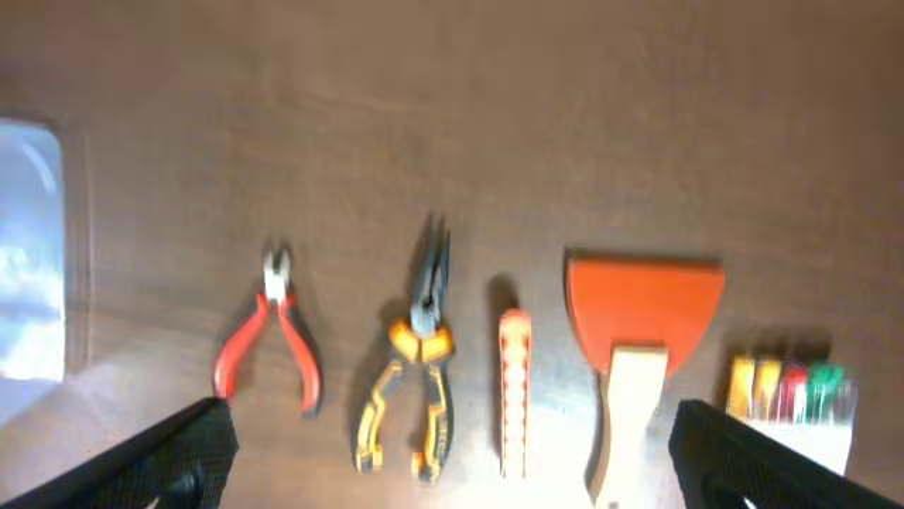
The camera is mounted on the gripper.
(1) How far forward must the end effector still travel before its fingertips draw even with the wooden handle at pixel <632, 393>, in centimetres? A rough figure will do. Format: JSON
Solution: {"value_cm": 15}
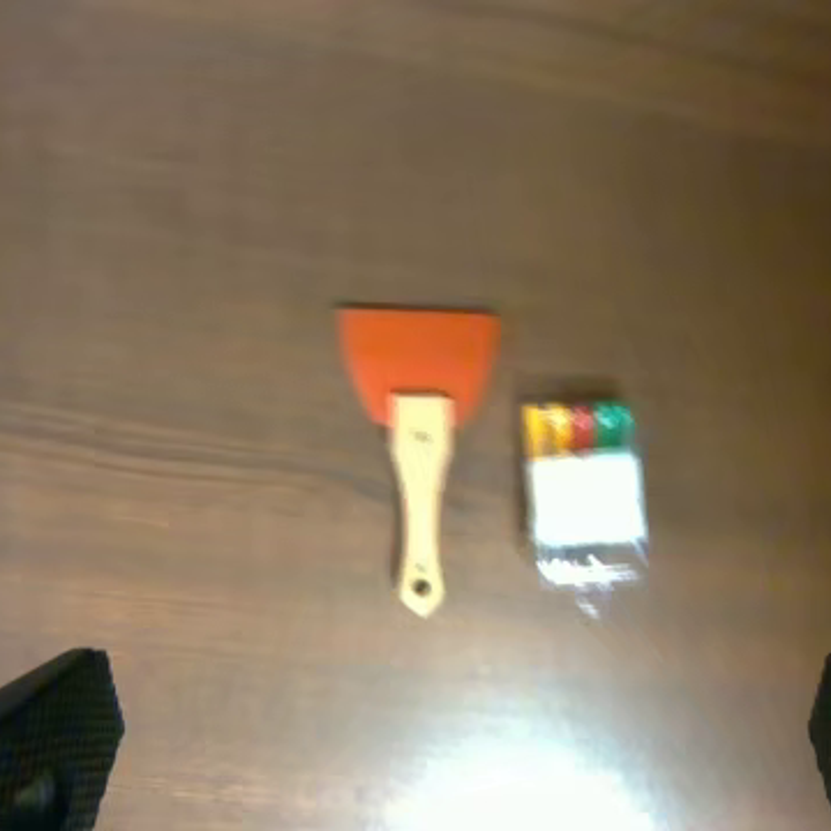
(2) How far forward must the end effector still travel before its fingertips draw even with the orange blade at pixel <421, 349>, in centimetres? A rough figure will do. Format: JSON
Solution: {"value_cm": 36}
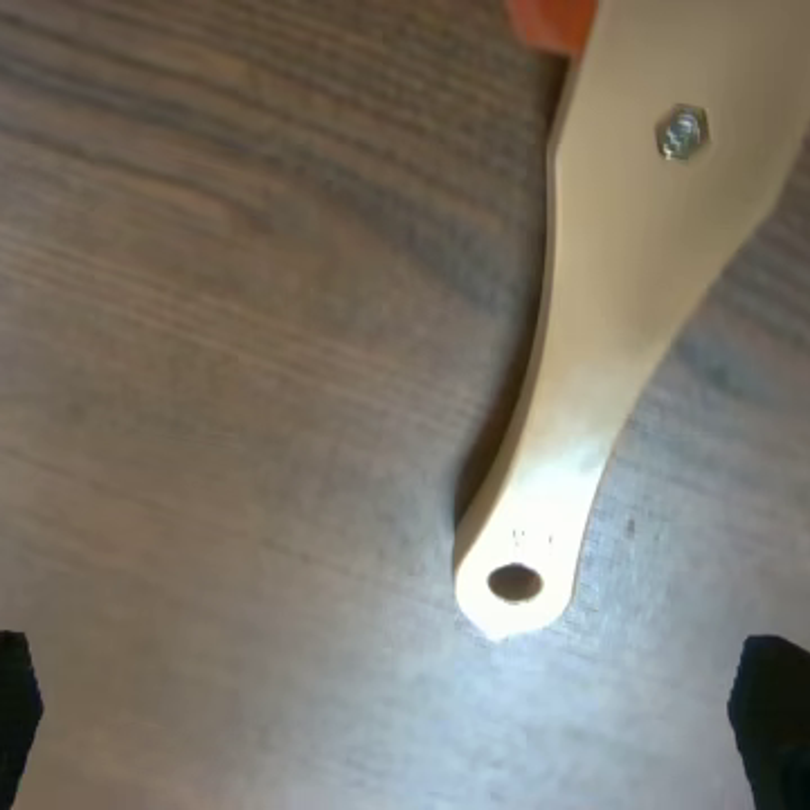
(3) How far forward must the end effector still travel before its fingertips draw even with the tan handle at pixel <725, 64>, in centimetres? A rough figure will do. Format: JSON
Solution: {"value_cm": 4}
